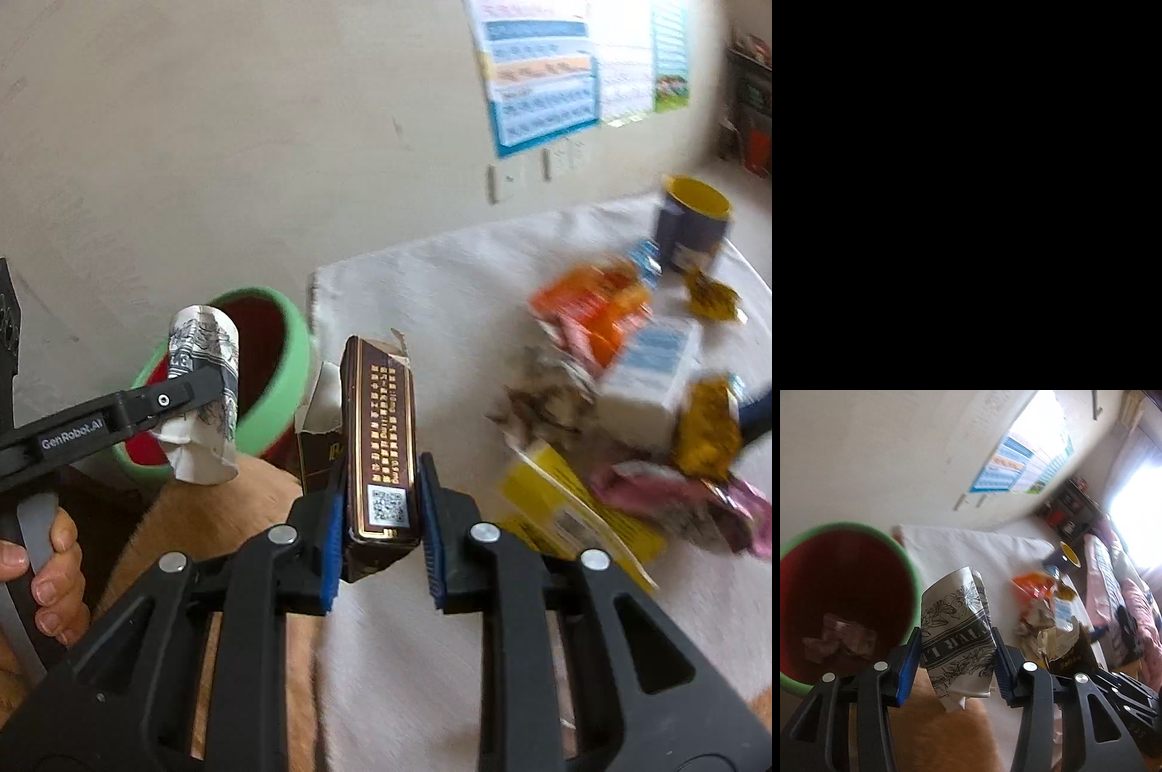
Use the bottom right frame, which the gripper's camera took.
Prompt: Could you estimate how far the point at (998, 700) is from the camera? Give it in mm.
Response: 215 mm

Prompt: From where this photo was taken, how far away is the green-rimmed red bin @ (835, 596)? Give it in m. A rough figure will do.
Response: 0.29 m

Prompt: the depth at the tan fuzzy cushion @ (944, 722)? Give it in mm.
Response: 95 mm

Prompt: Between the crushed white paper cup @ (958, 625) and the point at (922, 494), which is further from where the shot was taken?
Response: the point at (922, 494)

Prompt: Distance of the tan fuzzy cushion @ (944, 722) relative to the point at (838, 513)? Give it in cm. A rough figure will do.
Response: 42 cm

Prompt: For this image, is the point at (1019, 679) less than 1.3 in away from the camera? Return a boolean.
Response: false

